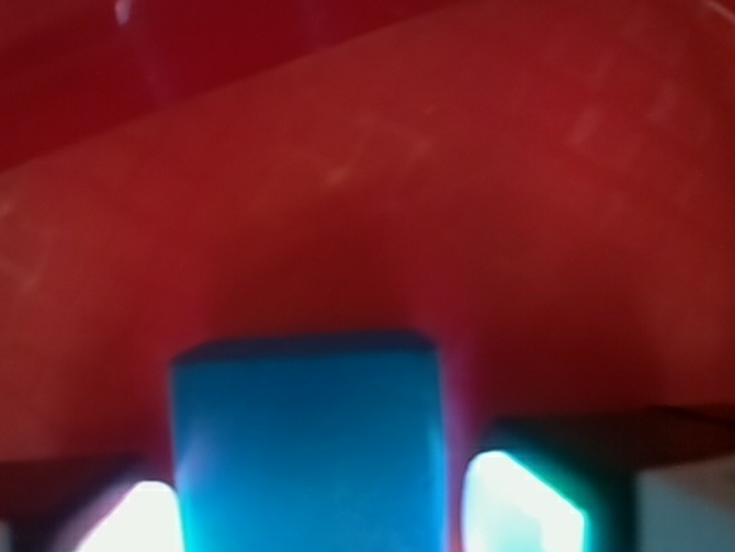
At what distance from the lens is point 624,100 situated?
0.249 ft

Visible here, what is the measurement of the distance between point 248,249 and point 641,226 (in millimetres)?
63

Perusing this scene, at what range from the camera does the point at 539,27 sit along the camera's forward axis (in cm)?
7.5

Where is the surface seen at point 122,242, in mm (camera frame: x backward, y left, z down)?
(-75, 41, -6)

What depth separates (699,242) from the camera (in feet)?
0.25

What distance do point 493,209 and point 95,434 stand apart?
0.08 m

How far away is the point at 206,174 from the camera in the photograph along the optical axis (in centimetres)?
7.4

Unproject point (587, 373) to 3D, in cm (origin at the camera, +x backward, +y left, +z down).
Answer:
(-7.8, -3.6, 1.6)

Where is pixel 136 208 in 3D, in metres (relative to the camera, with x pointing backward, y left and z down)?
(-0.074, 0.038, -0.011)

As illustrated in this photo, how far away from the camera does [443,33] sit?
74 millimetres

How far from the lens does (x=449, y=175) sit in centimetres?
7.6

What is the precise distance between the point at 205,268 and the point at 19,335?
37 mm

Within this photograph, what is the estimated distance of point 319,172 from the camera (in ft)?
0.25

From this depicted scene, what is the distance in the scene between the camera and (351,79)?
74 mm

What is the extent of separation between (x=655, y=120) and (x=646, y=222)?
1.6cm

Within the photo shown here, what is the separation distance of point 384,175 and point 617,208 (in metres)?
0.04

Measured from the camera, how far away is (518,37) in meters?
0.07
